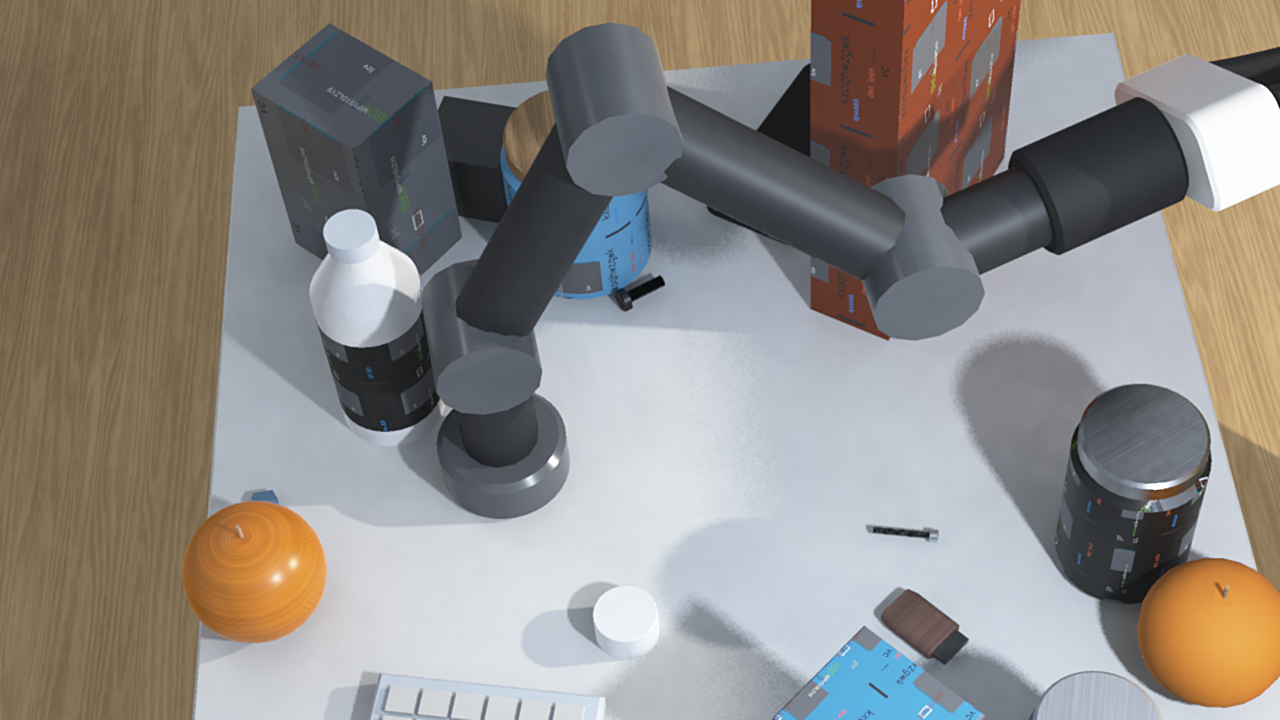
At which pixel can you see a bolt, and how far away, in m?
(637, 292), 1.398 m

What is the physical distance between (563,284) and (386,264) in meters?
0.171

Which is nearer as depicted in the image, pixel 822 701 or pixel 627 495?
pixel 822 701

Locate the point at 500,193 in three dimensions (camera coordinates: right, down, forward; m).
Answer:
(-0.091, -0.109, 1.428)

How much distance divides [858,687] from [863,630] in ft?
0.107

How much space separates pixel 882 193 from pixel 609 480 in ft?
0.924

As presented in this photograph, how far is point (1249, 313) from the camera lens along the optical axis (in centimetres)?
221.7

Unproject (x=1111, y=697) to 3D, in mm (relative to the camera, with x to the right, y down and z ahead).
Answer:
(234, 168, 1083)

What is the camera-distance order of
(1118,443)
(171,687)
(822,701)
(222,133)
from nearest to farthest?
(822,701)
(1118,443)
(171,687)
(222,133)

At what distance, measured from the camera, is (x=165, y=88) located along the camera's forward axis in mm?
2507

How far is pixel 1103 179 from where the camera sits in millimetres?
1130

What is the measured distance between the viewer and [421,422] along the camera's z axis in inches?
52.89

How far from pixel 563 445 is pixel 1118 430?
33.0cm

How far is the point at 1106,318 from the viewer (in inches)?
54.17

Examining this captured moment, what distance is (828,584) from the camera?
4.172 feet

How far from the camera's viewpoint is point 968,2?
1.247 meters

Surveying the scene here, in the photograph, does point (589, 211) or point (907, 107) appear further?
point (907, 107)

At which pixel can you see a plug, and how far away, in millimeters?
(924, 627), 1239 millimeters

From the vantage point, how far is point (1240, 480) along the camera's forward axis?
2.097 m
